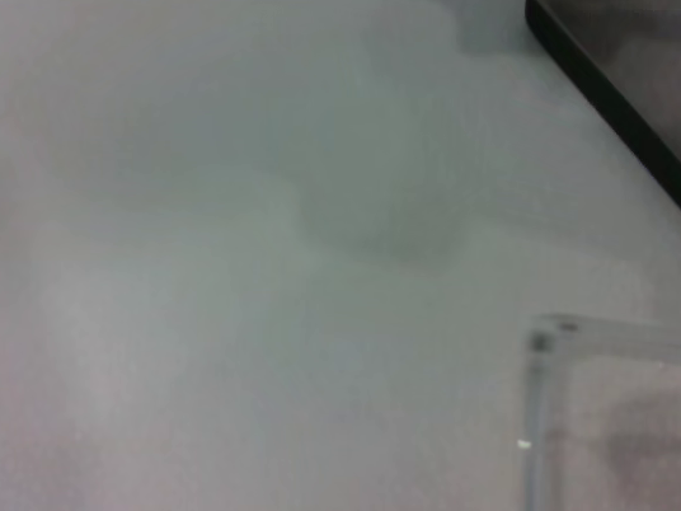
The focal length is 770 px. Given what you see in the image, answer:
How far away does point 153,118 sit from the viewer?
0.29 metres

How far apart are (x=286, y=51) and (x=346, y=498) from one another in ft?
0.56

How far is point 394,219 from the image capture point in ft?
0.86

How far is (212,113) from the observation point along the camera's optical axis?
291mm

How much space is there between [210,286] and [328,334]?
4.4 cm

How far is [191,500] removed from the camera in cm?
22.1

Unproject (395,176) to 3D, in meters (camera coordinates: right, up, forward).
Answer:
(0.019, 0.028, 0.269)

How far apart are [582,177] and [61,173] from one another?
185 millimetres

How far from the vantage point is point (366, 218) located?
263 mm

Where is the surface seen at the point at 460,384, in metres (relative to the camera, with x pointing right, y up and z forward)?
(0.036, -0.039, 0.232)

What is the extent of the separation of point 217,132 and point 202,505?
5.27 inches

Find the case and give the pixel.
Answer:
(646, 76)

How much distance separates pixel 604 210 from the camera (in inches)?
9.77

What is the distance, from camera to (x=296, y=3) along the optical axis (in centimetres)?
31.3

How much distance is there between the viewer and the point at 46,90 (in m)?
0.30
